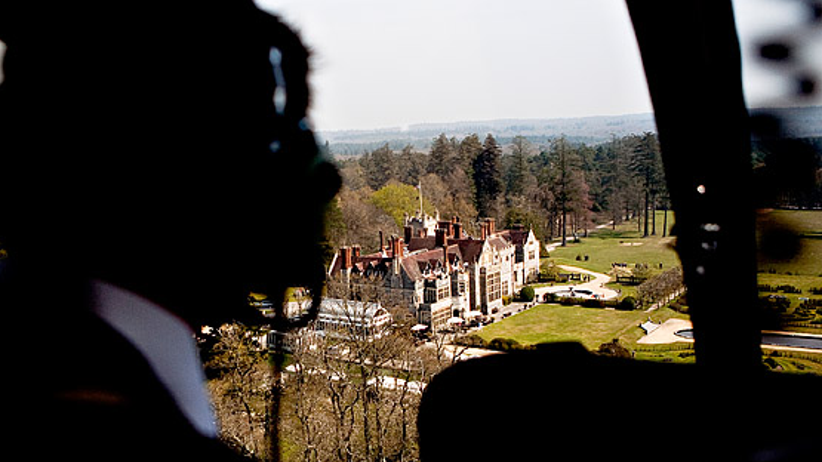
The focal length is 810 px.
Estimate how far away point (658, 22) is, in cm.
55.0
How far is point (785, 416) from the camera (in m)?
0.584
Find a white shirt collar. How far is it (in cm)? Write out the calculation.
Pixel: (150, 344)
Opposite edges: (2, 261), (215, 415)
Span in the image = √((215 − 2)² + (415 − 261)²) = 263 px
Physical span ≈ 15.8 cm
Depth = focal length × physical span / span in the image = 810 × 15.8 / 263 = 48.7 cm
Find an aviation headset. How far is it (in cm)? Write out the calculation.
Pixel: (151, 102)
Opposite edges: (9, 14), (326, 203)
Span in the image = √((326 − 9)² + (203 − 14)²) = 369 px
Physical span ≈ 23.1 cm
Depth = focal length × physical span / span in the image = 810 × 23.1 / 369 = 50.7 cm
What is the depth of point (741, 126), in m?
0.554
